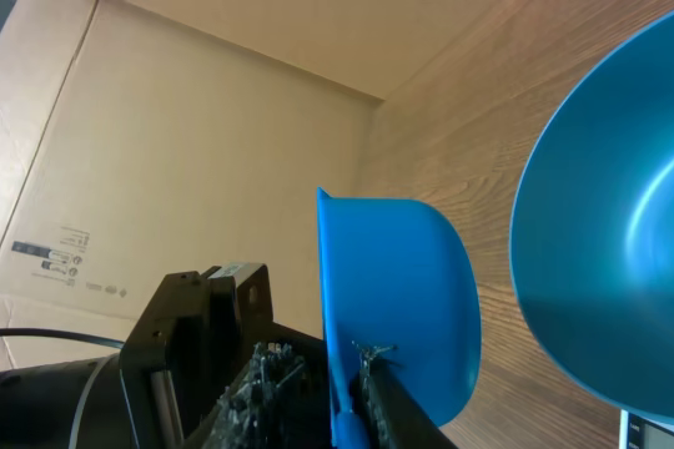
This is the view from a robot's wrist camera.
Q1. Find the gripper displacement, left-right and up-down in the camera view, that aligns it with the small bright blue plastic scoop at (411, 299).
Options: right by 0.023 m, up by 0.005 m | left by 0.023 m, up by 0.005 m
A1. right by 0.023 m, up by 0.005 m

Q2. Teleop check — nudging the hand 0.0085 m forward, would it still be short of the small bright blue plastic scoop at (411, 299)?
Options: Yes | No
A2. Yes

